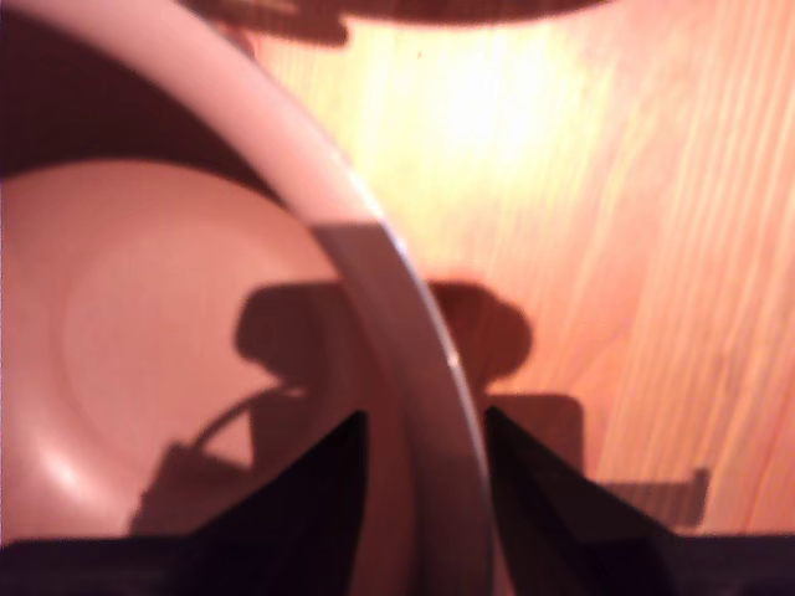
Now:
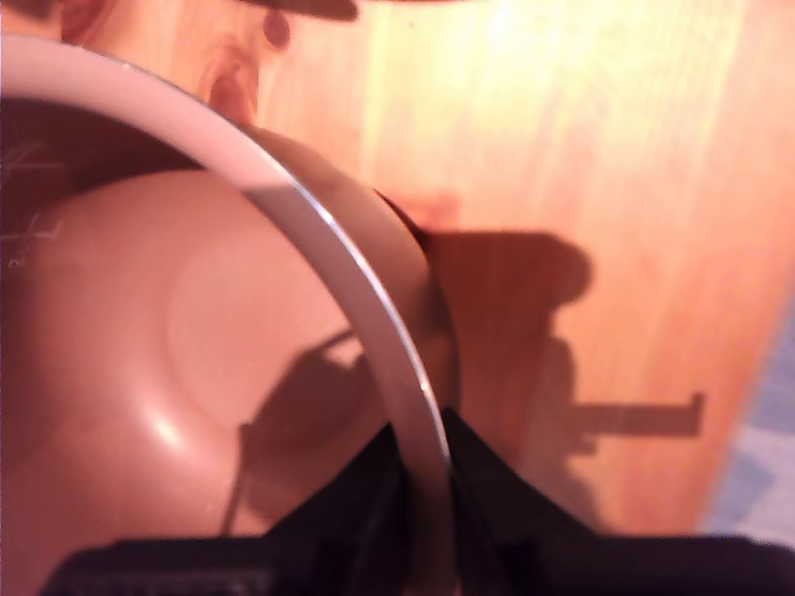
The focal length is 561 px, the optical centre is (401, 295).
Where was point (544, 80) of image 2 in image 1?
[591, 130]
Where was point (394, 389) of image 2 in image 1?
moved
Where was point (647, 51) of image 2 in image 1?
[720, 99]
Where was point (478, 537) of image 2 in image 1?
on the gripper
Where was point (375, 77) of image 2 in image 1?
[370, 120]
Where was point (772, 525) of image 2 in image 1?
out of view
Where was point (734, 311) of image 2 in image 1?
out of view
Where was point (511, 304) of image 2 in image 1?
[546, 417]
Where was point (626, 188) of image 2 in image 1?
[695, 267]
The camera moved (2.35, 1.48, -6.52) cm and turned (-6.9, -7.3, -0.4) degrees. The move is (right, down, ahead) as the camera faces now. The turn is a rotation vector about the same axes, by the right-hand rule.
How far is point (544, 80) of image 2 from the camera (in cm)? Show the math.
Match in image 1: (591, 130)
Lens distortion: small
Without the rotation = (591, 130) rotated by (6.9, 7.3, 0.4) degrees = (687, 43)
Parallax in x = 687 - 544 = 143 px
Pixels from centre = 687 - 401 = 286 px
Depth = (focal length * move right - pixels from centre * move ahead) / parallax = (561 * 2.35 - 286 * (-6.52)) / 143 = (1318.35 - (-1864.72)) / 143 = 3183.07 / 143 = 22.3 cm
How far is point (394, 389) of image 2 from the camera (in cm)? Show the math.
Match in image 1: it moved, so can't triangulate
Depth: about 10.1 cm
